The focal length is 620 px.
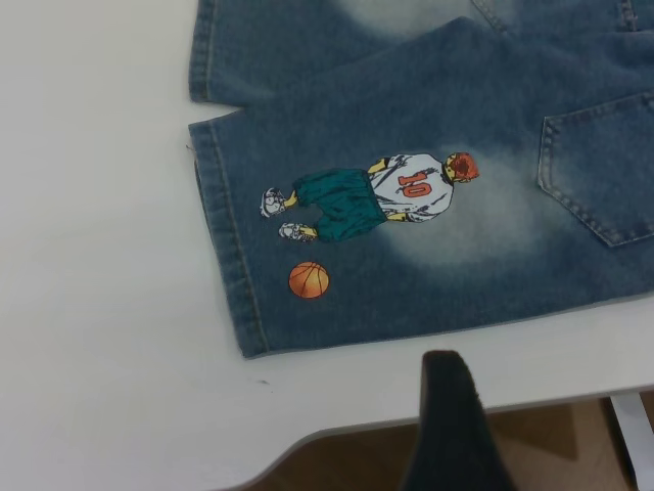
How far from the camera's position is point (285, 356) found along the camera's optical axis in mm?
357

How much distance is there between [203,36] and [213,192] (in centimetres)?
13.0

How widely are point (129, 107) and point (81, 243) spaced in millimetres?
106

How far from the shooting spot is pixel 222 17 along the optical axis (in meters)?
0.464

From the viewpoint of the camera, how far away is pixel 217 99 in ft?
1.430

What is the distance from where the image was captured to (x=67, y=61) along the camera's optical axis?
0.449 metres

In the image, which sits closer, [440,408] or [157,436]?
[440,408]

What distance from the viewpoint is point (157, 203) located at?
0.404 metres

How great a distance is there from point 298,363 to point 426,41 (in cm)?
24.1

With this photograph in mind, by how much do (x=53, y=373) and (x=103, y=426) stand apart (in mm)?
45

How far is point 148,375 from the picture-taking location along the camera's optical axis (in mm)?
352

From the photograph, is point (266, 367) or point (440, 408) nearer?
point (440, 408)

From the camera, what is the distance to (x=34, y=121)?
1.412ft

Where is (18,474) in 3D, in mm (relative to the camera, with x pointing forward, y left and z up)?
(330, 165, -116)

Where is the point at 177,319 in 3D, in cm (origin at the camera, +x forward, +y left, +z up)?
(36.8, 9.2, -4.0)

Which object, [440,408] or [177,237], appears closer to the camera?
[440,408]

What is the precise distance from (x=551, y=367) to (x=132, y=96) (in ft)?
1.069

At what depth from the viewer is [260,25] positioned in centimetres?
45.9

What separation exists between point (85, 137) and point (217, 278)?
14.1cm

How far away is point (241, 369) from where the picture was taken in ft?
1.160

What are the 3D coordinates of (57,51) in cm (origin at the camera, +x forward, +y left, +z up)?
(45.2, 19.8, 14.3)
